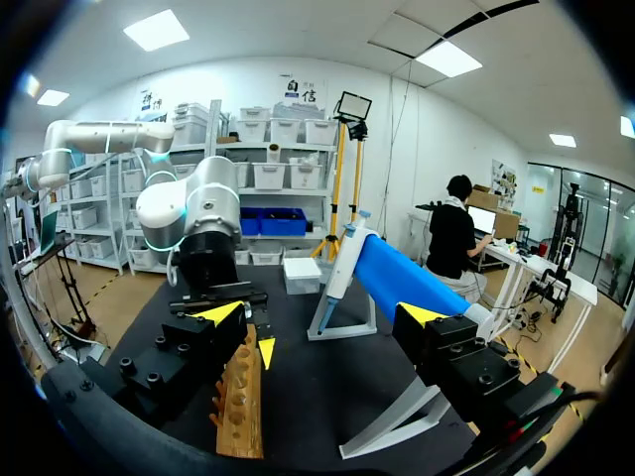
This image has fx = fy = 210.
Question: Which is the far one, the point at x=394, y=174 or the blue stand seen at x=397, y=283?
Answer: The point at x=394, y=174

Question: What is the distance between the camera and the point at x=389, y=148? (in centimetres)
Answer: 243 centimetres

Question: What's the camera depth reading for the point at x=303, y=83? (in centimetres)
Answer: 202 centimetres

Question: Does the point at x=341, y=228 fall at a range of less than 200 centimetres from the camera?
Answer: Nope

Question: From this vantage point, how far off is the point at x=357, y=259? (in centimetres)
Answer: 32 centimetres

